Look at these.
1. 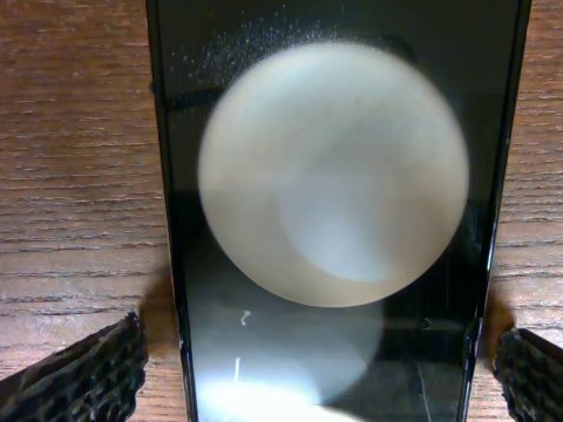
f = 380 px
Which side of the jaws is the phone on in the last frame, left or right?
Right.
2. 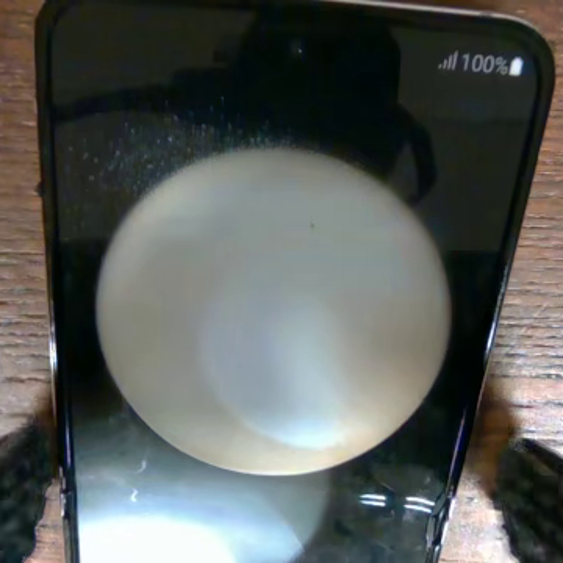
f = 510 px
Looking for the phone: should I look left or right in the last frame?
Right.
